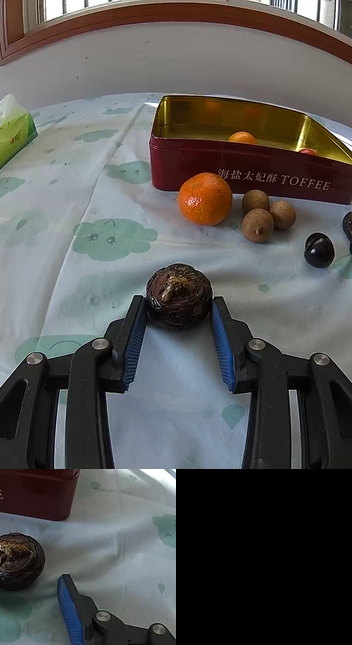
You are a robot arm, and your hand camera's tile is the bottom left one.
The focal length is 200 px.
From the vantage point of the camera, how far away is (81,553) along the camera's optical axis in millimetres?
150

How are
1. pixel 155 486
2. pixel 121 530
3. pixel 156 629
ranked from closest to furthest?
pixel 156 629 < pixel 121 530 < pixel 155 486

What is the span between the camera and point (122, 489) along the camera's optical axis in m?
0.208

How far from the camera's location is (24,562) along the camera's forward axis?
4.32 inches

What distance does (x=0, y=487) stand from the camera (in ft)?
0.419

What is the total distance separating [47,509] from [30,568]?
0.058 m

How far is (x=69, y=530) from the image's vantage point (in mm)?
158

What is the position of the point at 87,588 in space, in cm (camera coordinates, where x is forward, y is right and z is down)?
(13.7, 0.0, 2.1)

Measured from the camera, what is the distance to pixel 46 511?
5.92 inches

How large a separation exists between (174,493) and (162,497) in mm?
29

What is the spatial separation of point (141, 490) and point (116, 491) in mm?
35

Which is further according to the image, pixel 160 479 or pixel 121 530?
pixel 160 479

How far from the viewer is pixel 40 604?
0.400 ft

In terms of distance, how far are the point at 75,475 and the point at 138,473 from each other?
0.140 m

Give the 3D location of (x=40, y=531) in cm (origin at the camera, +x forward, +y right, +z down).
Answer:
(15.0, -3.7, -2.0)

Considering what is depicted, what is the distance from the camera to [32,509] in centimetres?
14.8

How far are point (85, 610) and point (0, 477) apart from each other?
105mm

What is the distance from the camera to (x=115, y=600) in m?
0.138

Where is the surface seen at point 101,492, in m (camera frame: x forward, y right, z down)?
(0.194, 0.016, -0.064)

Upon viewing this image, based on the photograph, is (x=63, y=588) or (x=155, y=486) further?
(x=155, y=486)

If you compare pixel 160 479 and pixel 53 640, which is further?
pixel 160 479

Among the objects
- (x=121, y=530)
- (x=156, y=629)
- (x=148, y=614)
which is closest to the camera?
(x=156, y=629)

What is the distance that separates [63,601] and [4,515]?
0.293 feet
